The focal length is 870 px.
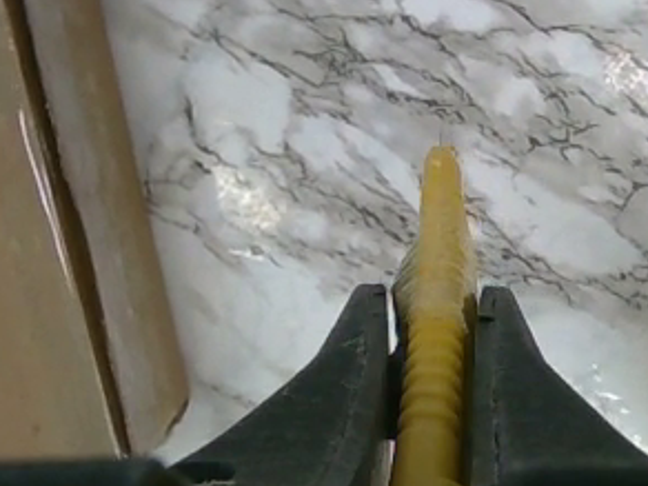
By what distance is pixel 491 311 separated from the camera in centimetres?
12.9

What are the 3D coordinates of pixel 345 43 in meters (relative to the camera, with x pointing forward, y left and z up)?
(0.318, -0.008, 0.073)

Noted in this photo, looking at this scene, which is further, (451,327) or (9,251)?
(9,251)

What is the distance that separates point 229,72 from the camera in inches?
12.98

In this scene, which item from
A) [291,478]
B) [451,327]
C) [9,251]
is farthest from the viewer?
[9,251]

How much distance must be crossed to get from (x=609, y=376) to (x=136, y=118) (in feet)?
0.672

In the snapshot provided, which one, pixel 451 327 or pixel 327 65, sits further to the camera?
pixel 327 65

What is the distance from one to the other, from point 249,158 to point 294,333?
70 mm

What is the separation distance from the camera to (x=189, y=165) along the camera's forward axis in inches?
13.45

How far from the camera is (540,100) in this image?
1.012ft

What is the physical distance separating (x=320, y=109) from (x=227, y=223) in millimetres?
57

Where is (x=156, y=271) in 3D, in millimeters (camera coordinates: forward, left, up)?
(347, 62, -10)

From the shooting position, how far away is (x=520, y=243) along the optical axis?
32.3cm

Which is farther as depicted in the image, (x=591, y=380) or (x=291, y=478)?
(x=591, y=380)

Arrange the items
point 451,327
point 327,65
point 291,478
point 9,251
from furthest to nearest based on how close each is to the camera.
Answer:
1. point 327,65
2. point 9,251
3. point 451,327
4. point 291,478

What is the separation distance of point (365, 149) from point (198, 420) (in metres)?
0.130

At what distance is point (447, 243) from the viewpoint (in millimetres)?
153

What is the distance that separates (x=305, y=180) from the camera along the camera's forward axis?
0.334 m

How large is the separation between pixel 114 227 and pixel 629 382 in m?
0.197

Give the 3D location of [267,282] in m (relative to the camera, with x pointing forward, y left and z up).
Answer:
(0.347, 0.021, -0.015)

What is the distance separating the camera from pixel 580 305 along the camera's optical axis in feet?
1.062

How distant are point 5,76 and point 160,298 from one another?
103 millimetres

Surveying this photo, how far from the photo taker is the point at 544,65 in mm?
305
